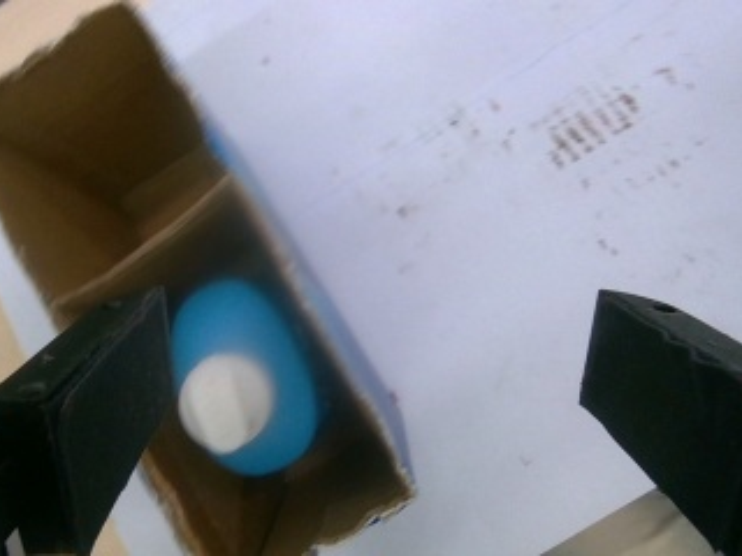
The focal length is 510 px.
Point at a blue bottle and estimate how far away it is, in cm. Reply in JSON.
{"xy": [242, 376], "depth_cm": 20.0}
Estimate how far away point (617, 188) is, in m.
0.36
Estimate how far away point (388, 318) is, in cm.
36.4
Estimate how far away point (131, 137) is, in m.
0.32
